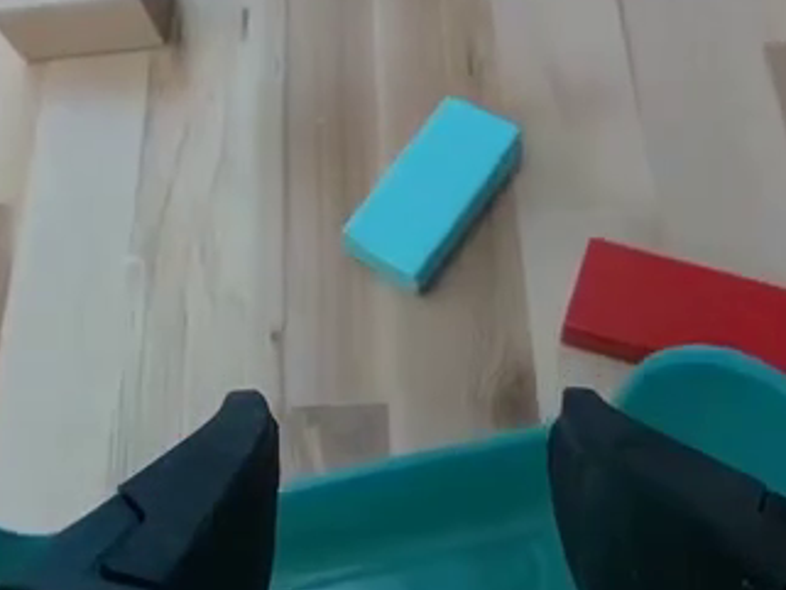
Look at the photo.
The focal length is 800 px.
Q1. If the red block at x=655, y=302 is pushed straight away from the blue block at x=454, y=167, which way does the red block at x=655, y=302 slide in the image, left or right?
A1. right

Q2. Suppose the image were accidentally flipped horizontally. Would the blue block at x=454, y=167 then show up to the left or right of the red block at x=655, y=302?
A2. right

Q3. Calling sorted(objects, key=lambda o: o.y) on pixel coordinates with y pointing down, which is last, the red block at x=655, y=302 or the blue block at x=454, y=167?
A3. the red block

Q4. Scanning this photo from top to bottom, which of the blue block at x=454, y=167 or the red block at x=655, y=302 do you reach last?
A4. the red block

